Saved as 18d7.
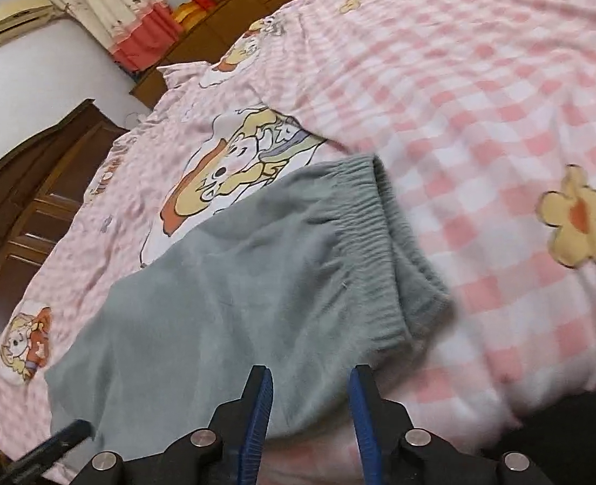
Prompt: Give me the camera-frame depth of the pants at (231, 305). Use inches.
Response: 8.7 inches

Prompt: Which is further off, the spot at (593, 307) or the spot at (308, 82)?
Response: the spot at (308, 82)

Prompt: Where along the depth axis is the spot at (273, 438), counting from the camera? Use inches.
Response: 6.1 inches

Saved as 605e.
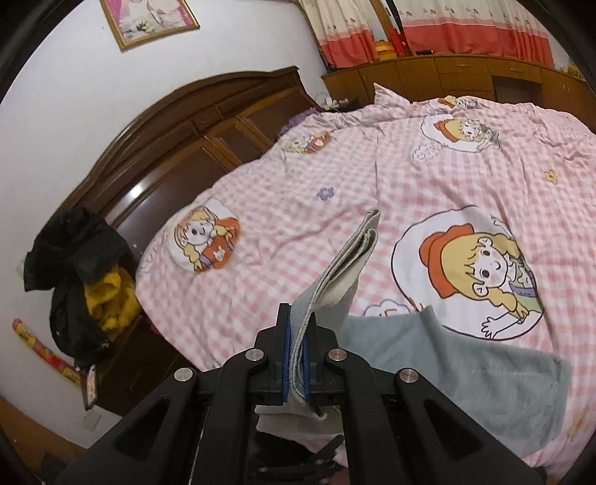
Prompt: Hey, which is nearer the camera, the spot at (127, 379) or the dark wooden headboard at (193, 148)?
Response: the spot at (127, 379)

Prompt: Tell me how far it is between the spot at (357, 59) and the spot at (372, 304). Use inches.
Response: 92.3 inches

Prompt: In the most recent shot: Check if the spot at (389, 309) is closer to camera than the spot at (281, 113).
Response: yes

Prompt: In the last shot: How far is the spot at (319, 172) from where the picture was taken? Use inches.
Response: 27.8 inches

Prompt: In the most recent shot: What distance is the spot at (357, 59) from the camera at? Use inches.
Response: 62.6 inches

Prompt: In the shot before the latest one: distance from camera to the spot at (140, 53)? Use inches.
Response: 79.3 inches

